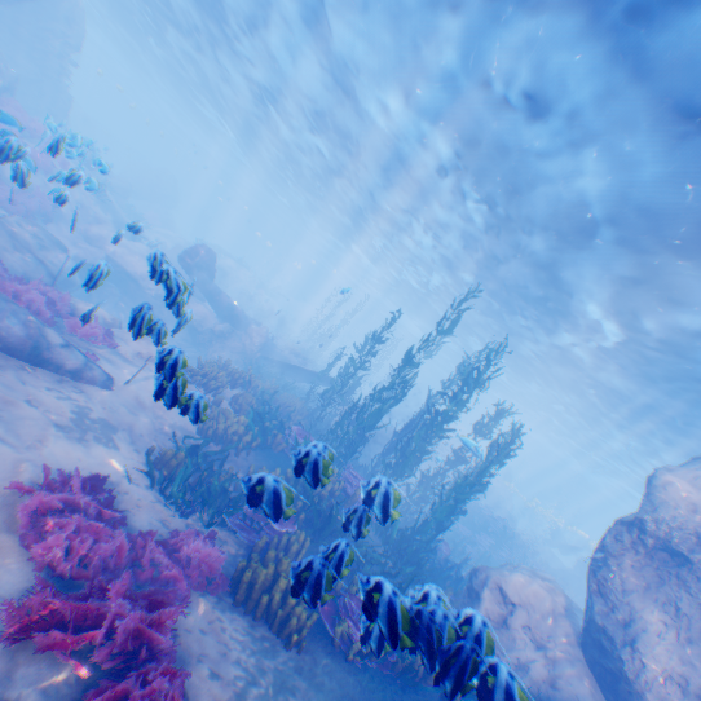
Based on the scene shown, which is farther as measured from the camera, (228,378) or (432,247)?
(432,247)

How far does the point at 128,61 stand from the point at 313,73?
149ft

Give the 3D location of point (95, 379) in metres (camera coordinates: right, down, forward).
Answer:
(-5.98, 0.69, 9.83)

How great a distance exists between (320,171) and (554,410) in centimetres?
3109

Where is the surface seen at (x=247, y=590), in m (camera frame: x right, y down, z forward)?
(-1.70, 4.00, 6.86)

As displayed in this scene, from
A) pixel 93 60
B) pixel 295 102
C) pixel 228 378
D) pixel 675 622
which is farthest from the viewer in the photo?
pixel 93 60

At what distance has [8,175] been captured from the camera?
1759 centimetres

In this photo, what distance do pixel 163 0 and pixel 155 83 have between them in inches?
1137

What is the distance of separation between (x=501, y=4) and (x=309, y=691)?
45.0 ft

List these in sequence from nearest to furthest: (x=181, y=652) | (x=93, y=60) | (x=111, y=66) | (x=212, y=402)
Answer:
1. (x=181, y=652)
2. (x=212, y=402)
3. (x=111, y=66)
4. (x=93, y=60)

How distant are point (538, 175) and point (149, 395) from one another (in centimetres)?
1358

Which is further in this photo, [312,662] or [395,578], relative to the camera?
[395,578]

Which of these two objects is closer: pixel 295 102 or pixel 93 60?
pixel 295 102

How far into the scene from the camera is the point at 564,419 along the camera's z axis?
40542 mm

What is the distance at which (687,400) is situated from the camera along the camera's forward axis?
1862 centimetres

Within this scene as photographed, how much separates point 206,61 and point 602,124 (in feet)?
92.8

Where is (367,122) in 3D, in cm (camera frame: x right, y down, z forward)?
(81, -1033, 1893)

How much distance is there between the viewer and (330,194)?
112 ft

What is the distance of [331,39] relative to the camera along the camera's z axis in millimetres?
15612

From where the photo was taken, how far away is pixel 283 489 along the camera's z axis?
5468mm

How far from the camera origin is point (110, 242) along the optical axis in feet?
73.1

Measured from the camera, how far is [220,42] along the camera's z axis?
78.4ft

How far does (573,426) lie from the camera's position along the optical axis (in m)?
40.0
